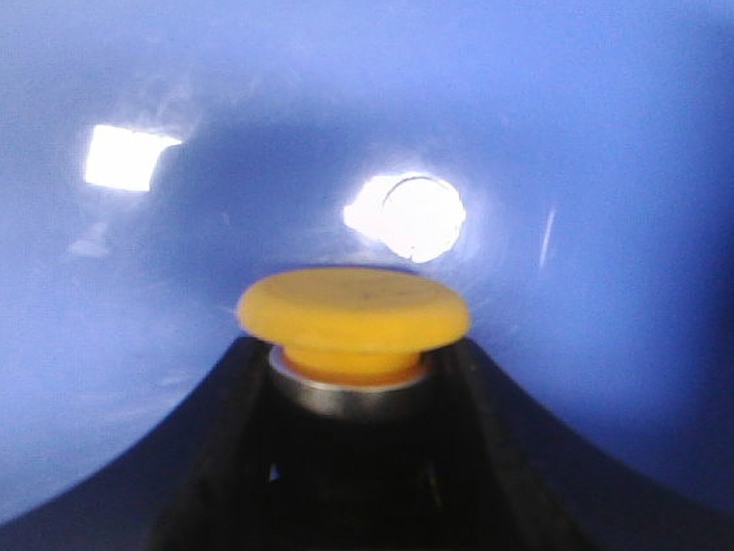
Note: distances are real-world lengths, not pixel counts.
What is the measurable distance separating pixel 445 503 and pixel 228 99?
83 millimetres

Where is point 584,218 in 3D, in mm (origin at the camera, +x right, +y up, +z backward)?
(45, 12, -133)

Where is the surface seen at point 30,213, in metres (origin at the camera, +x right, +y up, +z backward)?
(-0.064, 0.012, -0.120)

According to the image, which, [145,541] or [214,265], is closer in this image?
[145,541]

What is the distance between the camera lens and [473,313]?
0.133 meters

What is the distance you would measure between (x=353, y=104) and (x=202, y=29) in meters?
0.032

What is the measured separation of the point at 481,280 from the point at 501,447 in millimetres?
52

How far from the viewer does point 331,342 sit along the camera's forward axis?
0.102m

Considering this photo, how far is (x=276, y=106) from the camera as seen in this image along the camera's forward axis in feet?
0.402

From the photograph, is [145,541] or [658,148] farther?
[658,148]

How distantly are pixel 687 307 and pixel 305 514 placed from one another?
0.089m

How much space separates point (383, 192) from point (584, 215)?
4.2cm

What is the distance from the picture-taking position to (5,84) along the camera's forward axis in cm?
11.6

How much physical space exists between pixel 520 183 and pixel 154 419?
87mm

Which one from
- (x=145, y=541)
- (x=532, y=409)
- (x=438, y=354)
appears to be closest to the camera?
(x=145, y=541)

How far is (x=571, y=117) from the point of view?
13.0cm

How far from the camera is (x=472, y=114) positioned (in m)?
0.127

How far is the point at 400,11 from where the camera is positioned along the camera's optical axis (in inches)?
4.84

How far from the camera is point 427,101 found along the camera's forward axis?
12.6 cm

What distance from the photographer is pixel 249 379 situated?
0.347 feet

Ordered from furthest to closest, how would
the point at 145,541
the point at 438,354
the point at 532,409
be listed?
the point at 438,354 > the point at 532,409 > the point at 145,541

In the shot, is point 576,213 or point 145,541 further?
point 576,213

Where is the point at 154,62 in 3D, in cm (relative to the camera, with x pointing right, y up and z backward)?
(-4.0, 4.0, -11.9)
